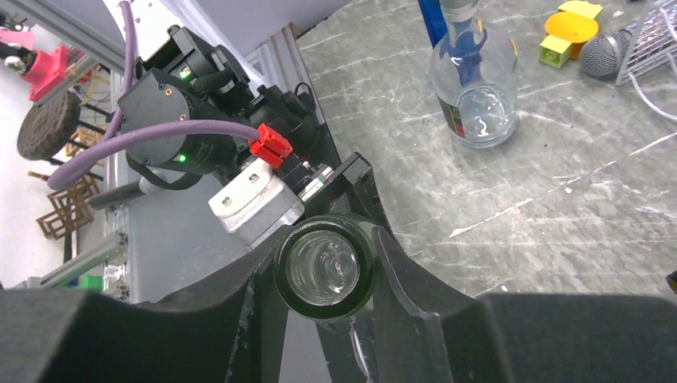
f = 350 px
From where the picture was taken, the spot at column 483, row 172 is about 47 cm away.
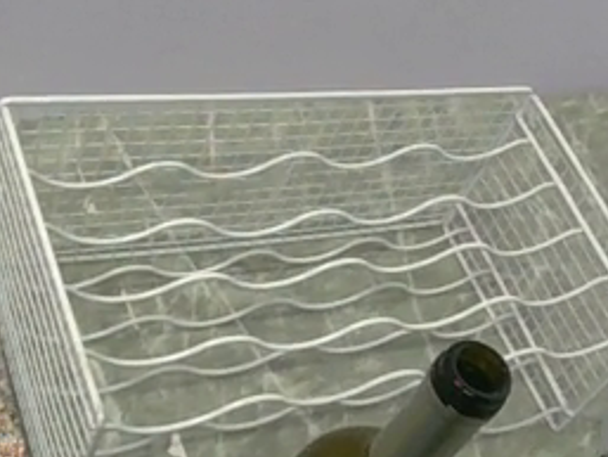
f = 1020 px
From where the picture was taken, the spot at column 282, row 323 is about 72 cm away.
